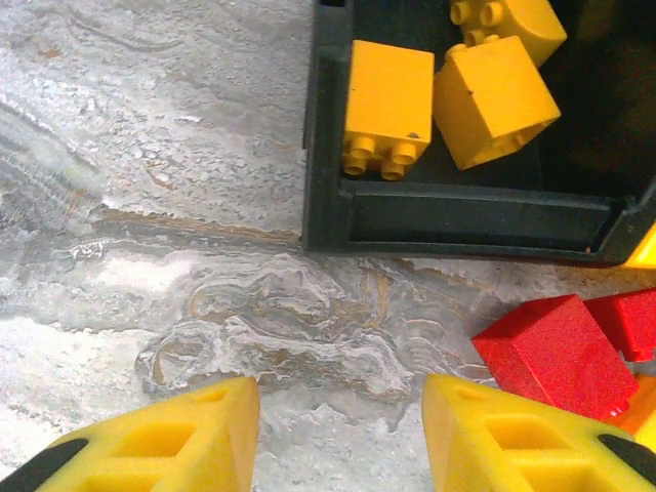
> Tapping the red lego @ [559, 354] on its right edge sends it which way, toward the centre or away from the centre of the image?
toward the centre
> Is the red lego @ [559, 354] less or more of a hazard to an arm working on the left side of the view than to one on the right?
less
